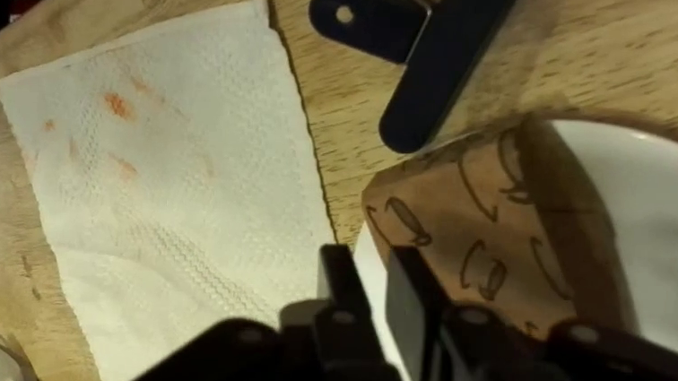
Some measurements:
For this image, determine the depth of the spot at pixel column 132, row 220. Round it.
40 cm
Tell me: the spot at pixel column 143, row 269 or the spot at pixel column 523, row 132, which is nearer the camera?
the spot at pixel column 523, row 132
From the camera, how far is the spot at pixel column 53, row 162? Round it.
43 cm
How far from the camera would you say the spot at pixel column 430, row 296 is? Round it.
14 cm
I'd like the distance from the camera to the spot at pixel column 560, row 110. Round it.
23 cm
Distance between the spot at pixel column 53, row 162 and the spot at pixel column 560, row 110 please
Round it.
34 cm
